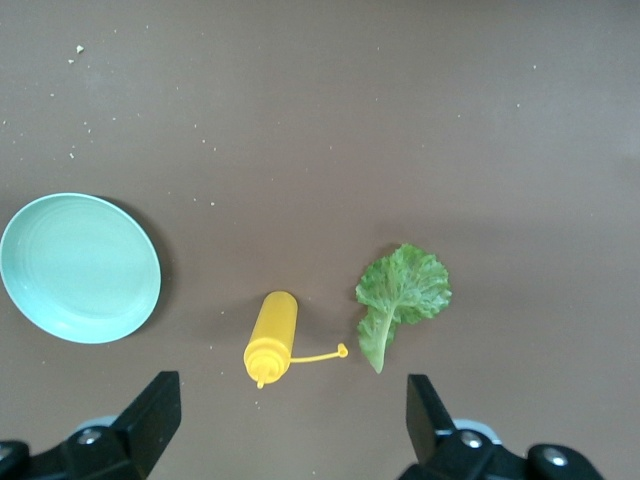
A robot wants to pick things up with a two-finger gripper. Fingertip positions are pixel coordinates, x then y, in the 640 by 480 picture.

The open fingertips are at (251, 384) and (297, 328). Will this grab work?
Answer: Yes

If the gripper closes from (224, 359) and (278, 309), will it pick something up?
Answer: No

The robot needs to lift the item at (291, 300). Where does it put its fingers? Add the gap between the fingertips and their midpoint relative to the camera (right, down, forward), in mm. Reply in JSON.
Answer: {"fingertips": [[236, 345], [306, 359]], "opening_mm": 74, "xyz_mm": [-53, 115, 401]}

